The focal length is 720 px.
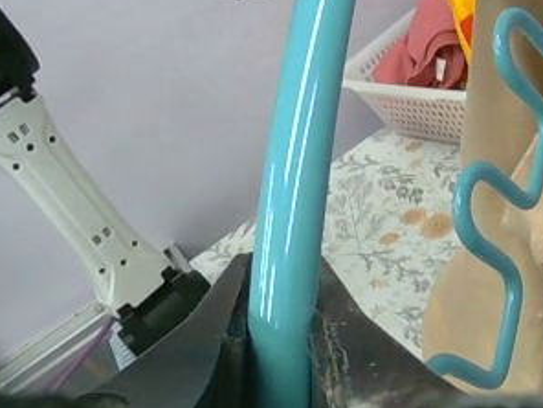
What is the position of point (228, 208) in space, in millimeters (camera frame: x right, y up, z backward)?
(-59, -6, -998)

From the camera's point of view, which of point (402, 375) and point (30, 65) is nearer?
point (402, 375)

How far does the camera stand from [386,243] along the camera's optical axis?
2.544 feet

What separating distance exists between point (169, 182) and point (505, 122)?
0.73m

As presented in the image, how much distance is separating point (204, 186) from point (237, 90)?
13.6 cm

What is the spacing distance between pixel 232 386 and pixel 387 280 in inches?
25.65

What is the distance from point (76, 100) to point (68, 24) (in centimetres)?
9.0

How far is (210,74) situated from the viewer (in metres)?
0.92

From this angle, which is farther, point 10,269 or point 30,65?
point 10,269

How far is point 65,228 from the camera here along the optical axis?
1.887 feet

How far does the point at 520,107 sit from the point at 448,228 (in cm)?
50.6

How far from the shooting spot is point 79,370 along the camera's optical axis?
0.92 meters

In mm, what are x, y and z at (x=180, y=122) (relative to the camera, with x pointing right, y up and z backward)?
(-117, 106, -931)

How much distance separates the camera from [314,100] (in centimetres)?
10.9

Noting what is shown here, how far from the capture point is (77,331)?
0.93 meters

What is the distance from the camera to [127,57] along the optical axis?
2.879ft

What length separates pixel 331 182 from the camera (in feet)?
3.04

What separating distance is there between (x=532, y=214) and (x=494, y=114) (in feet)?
0.13

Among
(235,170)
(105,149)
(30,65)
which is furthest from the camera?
(235,170)

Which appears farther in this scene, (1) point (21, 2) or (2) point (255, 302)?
(1) point (21, 2)

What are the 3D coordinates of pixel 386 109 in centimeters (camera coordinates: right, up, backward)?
(14.3, 11.8, -88.9)

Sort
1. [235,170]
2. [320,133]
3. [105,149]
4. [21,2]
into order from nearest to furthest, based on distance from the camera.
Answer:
[320,133] → [21,2] → [105,149] → [235,170]

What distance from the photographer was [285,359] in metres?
0.10
